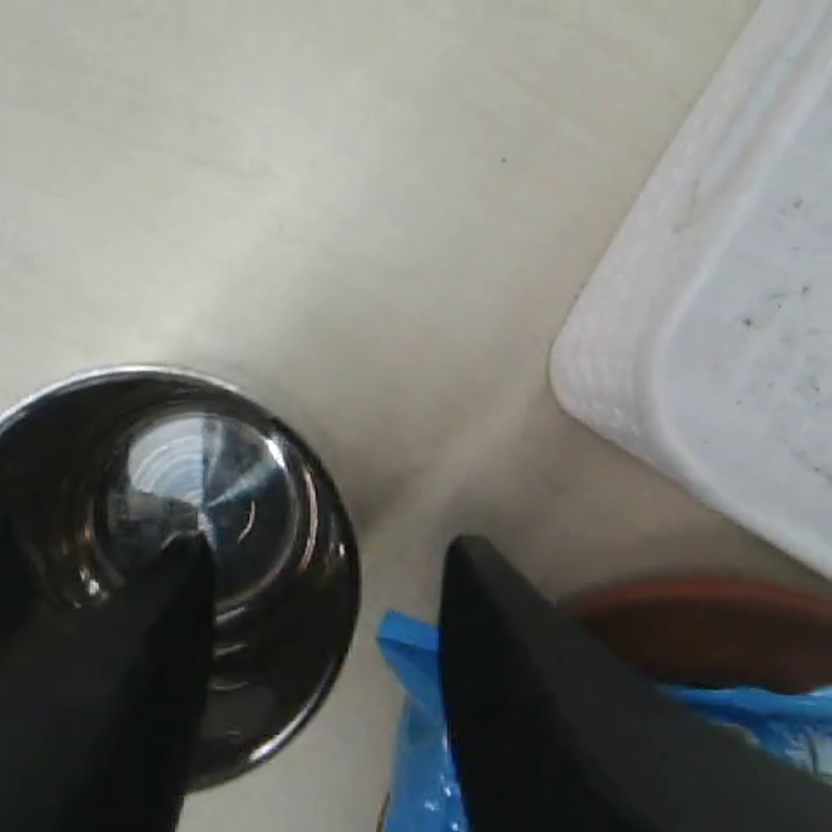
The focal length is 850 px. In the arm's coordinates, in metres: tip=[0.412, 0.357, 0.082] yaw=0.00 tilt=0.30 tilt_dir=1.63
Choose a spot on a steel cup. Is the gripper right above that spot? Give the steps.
Steel cup: pixel (188, 470)
Spot straight below the gripper: (311, 514)
Error right in the picture ~ -0.028 m
Error up in the picture ~ 0.009 m
Picture right, in the arm's axes = (cos(yaw), sin(yaw)) = (cos(0.00), sin(0.00)) = (1.000, 0.000)
Picture up, in the arm's axes = (-sin(yaw), cos(yaw)) = (0.000, 1.000)
Move = error right * picture right + error up * picture up = -0.028 * (1.000, 0.000) + 0.009 * (0.000, 1.000) = (-0.028, 0.009) m
New position = tip + move = (0.412, 0.357) + (-0.028, 0.009) = (0.384, 0.366) m
Length of the move = sqrt((-0.028)**2 + 0.009**2) = 0.029 m
Lined up (within 0.02 m)? 0.029 >= 0.02, so no
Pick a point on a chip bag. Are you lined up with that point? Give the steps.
Chip bag: pixel (420, 747)
Spot straight below the gripper: (311, 514)
Error right in the picture ~ 0.024 m
Error up in the picture ~ -0.047 m
Picture right, in the arm's axes = (cos(yaw), sin(yaw)) = (cos(0.00), sin(0.00)) = (1.000, 0.000)
Picture up, in the arm's axes = (-sin(yaw), cos(yaw)) = (0.000, 1.000)
Move = error right * picture right + error up * picture up = 0.024 * (1.000, 0.000) + (-0.047) * (0.000, 1.000) = (0.024, -0.047) m
New position = tip + move = (0.412, 0.357) + (0.024, -0.047) = (0.436, 0.310) m
Length of the move = sqrt(0.024**2 + (-0.047)**2) = 0.053 m
Lined up (within 0.02 m)? 0.053 >= 0.02, so no
